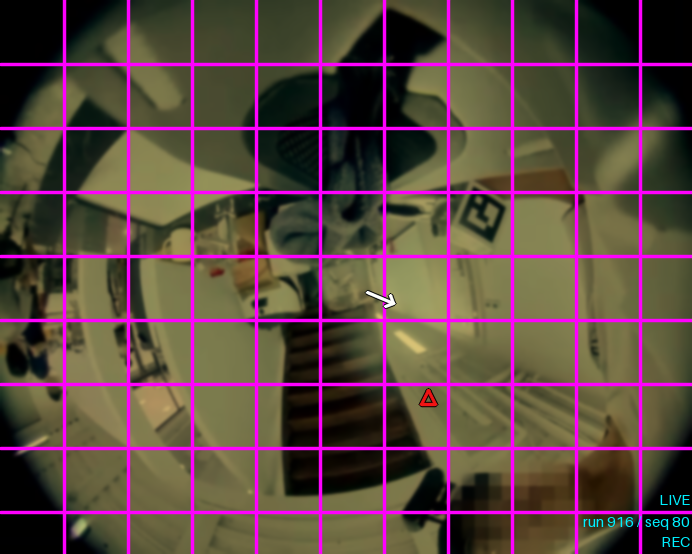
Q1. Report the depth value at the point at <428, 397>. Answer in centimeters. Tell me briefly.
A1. 169 centimeters or so.

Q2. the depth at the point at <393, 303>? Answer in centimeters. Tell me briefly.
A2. 469 centimeters from the camera.

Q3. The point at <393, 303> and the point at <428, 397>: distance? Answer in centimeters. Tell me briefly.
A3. approx 312 centimeters

